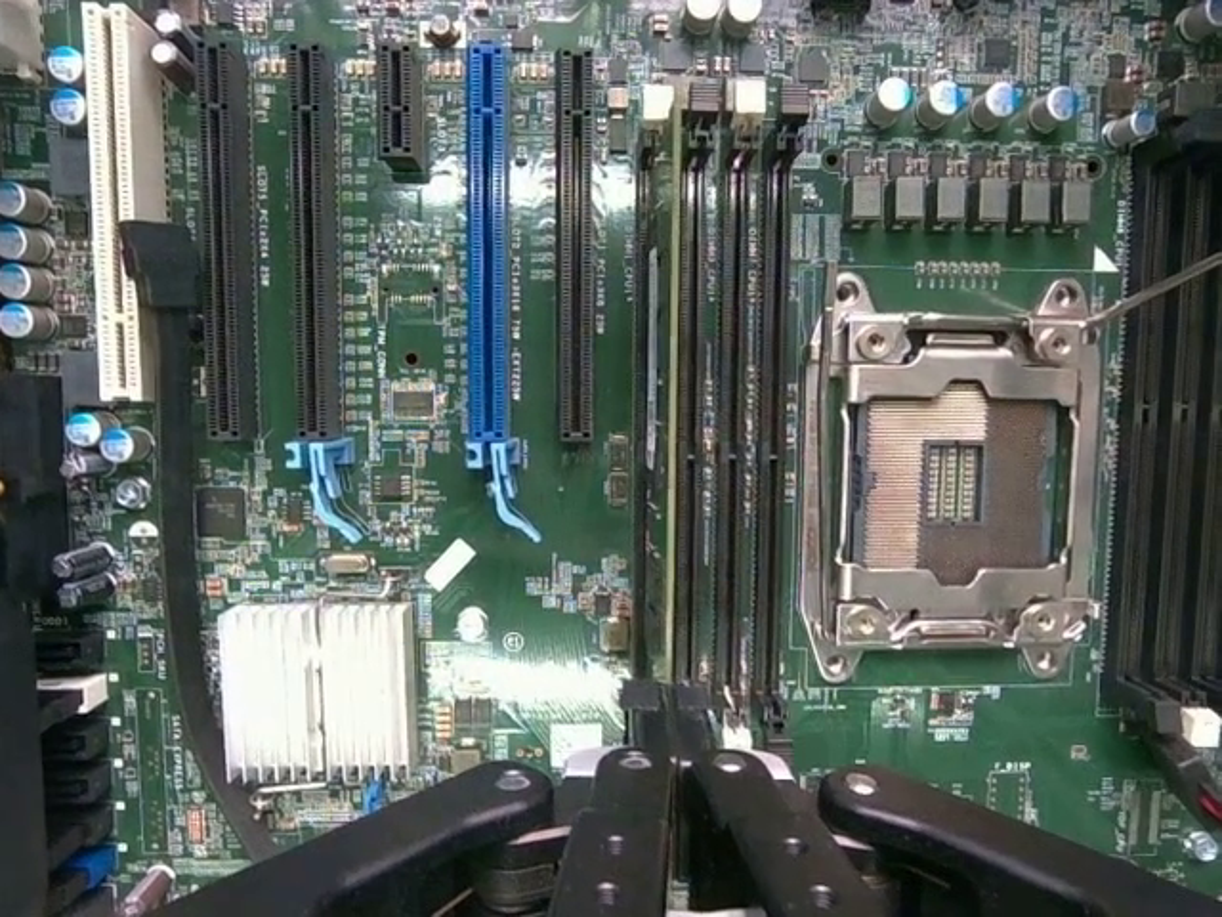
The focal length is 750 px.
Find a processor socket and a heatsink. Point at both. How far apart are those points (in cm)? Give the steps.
Processor socket: at (949, 476), depth ~ 18.9 cm
Heatsink: at (316, 690), depth ~ 18.0 cm
Gap across the image ~ 16.5 cm
Depth gap = 18.9 - 18.0 = 0.9 cm
Distance = sqrt(gap across the image**2 + depth gap**2) = sqrt(16.5**2 + 0.9**2) = 16.5 cm
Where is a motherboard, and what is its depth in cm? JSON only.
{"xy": [421, 287], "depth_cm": 18.3}
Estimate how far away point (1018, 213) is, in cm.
18.2
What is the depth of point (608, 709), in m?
0.19
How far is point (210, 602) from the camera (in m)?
0.19
